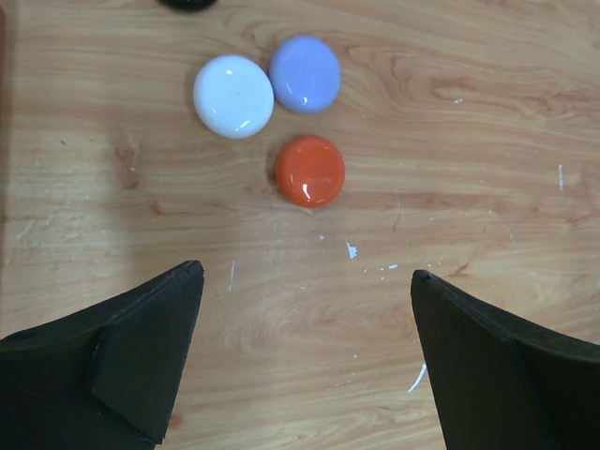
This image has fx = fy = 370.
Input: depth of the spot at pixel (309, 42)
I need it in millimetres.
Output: 234
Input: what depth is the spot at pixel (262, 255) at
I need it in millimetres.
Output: 257
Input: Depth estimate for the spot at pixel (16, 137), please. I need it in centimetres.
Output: 19.6
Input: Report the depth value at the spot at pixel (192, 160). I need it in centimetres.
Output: 23.2
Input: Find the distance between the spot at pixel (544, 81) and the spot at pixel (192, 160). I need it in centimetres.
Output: 33.9
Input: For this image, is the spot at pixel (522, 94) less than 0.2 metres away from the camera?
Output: nope
